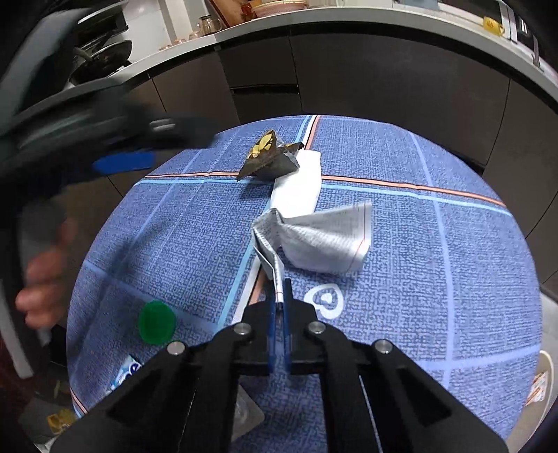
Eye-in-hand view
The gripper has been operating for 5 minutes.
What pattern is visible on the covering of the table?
Crossing stripes
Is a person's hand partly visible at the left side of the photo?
Yes, part of a person's hand is visible at the left side.
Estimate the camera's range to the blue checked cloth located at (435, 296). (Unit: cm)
12.2 cm
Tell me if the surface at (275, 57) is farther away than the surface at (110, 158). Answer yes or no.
Yes
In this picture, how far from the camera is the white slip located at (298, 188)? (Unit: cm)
19.9 cm
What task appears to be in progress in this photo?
Small scraps and other items appear to be being picked up from a table with grippers.
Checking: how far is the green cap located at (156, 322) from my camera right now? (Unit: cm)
14.4 cm
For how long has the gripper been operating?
The gripper has been operating for 5 minutes.
